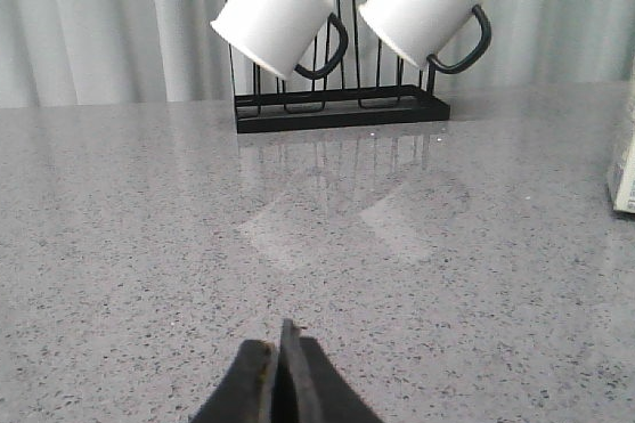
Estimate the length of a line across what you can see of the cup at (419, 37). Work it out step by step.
Real size: about 10.3 cm
Edge pixels: (379, 37), (490, 37)
Size in pixels = 490 - 379 = 111 px
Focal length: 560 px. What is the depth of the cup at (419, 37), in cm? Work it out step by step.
Distance = focal length * real size / size in pixels = 560 * 10.3 / 111 = 52.0 cm
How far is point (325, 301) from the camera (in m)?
0.281
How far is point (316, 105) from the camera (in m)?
0.678
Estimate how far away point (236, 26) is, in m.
0.514
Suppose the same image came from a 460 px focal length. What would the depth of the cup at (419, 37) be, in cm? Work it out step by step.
Distance = focal length * real size / size in pixels = 460 * 10.3 / 111 = 42.7 cm
